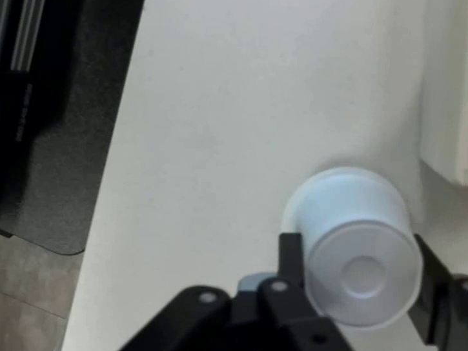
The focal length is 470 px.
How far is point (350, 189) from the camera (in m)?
0.159
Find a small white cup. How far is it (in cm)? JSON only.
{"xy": [348, 214], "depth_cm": 14.5}
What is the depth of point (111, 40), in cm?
22.5
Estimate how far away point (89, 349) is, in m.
0.223
